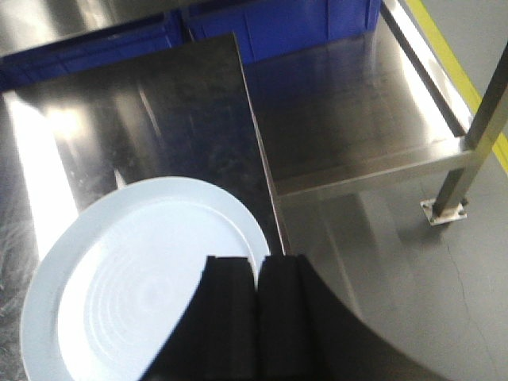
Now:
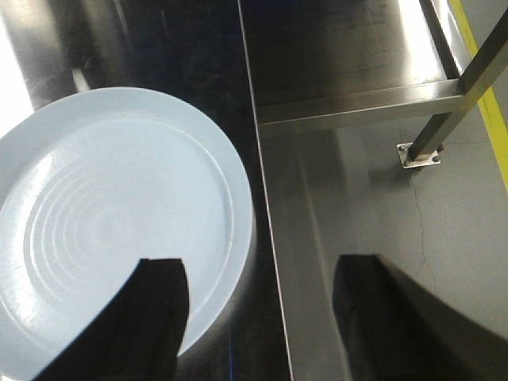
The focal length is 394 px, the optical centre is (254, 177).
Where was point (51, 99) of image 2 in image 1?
[103, 193]
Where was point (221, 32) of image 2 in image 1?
[236, 125]
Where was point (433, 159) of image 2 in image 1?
[459, 213]
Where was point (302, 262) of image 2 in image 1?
hidden
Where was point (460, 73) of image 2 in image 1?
[466, 130]
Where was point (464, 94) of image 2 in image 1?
[473, 149]
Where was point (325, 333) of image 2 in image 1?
out of view
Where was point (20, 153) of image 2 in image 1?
[80, 239]
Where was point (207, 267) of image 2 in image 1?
hidden
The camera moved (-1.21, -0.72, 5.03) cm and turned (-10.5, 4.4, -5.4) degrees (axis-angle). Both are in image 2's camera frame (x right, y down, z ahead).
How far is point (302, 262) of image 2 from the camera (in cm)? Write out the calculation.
In image 1: hidden, so can't triangulate
Estimated depth ≈ 103.8 cm
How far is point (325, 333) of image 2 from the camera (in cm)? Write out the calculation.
In image 1: out of view, so can't triangulate
Estimated depth ≈ 96.3 cm
